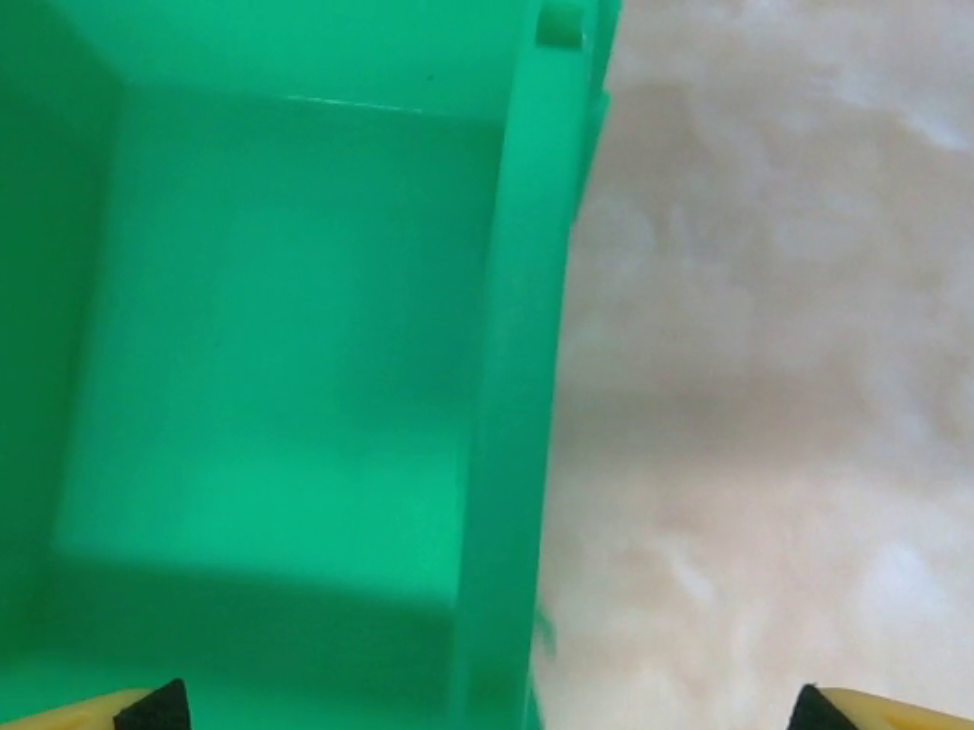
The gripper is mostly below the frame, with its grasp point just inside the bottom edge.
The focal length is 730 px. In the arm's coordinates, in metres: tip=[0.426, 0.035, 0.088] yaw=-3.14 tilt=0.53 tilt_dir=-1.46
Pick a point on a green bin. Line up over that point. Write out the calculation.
Green bin: at (259, 370)
Where the gripper would land: (487, 718)
Offset right in the image ≈ -0.059 m
Offset up in the image ≈ 0.062 m
Image right, in the arm's axes = (cos(yaw), sin(yaw)) = (cos(-3.14), sin(-3.14)) = (-1.000, -0.002)
Image up, in the arm's axes = (-sin(yaw), cos(yaw)) = (0.002, -1.000)
Move = offset right × image right + offset up × image up = -0.059 × (-1.000, -0.002) + 0.062 × (0.002, -1.000) = (0.059, -0.062) m
Goal = tip + move = (0.426, 0.035) + (0.059, -0.062) = (0.485, -0.027) m
Distance to move = √(0.059² + (-0.062)²) = 0.086 m
Already lined up (within 0.02 m)? 0.086 ≥ 0.02, so no
